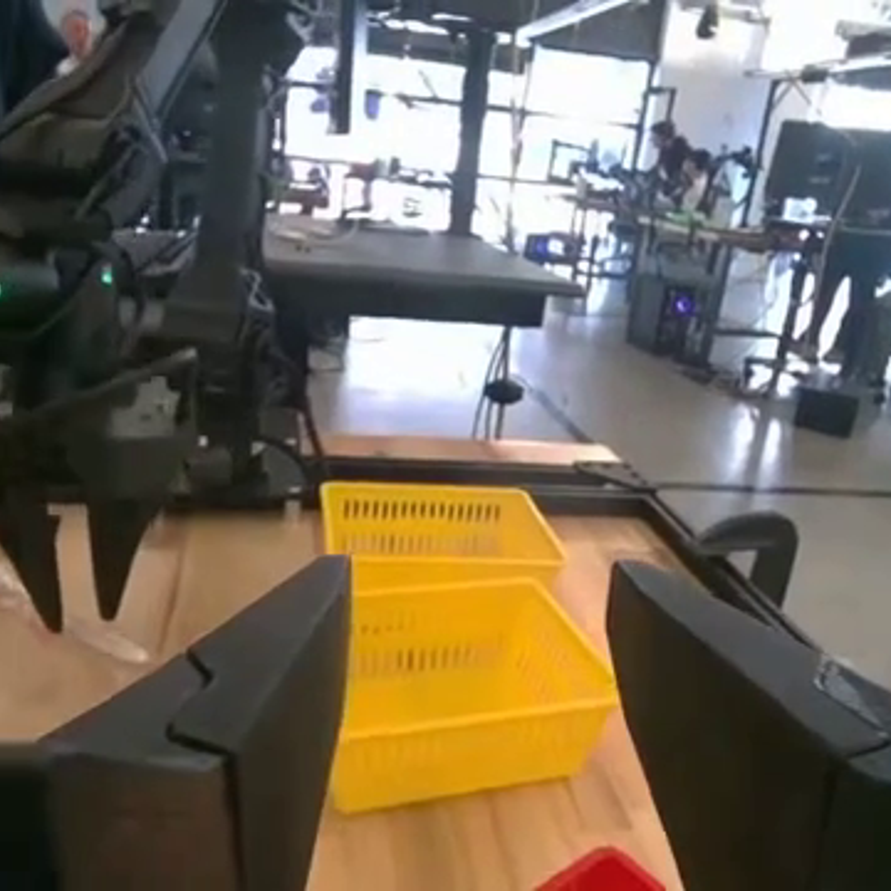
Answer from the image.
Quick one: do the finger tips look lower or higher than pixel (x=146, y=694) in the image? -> higher
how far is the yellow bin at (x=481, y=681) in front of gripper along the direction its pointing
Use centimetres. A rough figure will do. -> 30 cm
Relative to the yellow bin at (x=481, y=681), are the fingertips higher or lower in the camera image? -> higher
